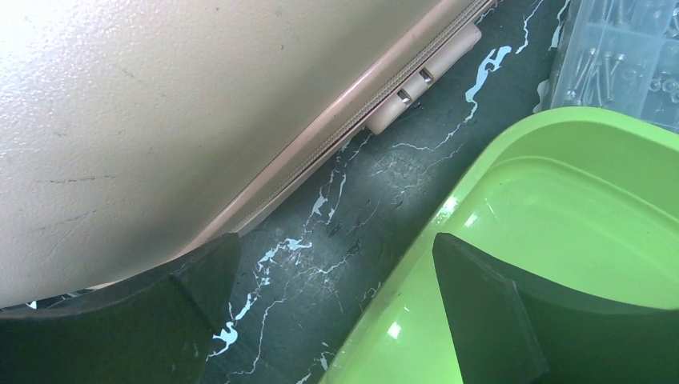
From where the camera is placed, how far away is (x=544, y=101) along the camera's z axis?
262 mm

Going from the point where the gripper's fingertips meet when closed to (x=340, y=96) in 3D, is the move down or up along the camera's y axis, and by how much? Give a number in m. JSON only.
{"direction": "up", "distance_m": 0.057}

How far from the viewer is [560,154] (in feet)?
0.781

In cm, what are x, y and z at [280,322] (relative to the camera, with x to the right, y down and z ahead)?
(-5.0, 10.7, 29.1)

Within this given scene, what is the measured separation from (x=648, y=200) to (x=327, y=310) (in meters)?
0.248

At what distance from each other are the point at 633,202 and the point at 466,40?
0.179 metres

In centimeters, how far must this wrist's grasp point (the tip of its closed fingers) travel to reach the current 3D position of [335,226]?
13.6

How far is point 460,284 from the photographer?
0.117 m

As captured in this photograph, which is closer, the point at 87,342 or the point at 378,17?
the point at 87,342

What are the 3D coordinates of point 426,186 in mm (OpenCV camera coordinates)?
(68, -8, 276)

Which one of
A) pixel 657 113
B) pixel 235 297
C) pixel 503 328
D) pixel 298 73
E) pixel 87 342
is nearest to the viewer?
pixel 87 342

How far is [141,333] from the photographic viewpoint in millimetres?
76

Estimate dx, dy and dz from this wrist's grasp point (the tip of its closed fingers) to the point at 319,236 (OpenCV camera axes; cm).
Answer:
(-1.5, 1.4, 13.7)

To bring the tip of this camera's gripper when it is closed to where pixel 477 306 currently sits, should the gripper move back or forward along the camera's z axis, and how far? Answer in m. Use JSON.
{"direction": "back", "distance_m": 0.047}

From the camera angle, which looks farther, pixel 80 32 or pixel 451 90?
pixel 451 90

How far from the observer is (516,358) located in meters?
0.080

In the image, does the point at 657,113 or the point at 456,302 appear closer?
the point at 456,302

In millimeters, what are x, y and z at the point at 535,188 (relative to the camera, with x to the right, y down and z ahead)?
(148, -6, 262)

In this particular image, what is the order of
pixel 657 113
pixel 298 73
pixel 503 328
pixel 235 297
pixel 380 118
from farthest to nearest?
1. pixel 235 297
2. pixel 657 113
3. pixel 380 118
4. pixel 298 73
5. pixel 503 328

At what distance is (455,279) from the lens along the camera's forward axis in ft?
0.398

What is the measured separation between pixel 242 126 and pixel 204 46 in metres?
0.030

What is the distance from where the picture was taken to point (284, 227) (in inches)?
11.40

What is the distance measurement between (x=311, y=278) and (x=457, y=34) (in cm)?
20.6

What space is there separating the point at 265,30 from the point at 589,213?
273mm

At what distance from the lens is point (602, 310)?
0.203 feet

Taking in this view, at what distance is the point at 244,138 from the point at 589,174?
0.248 meters

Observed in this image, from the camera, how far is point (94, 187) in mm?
91
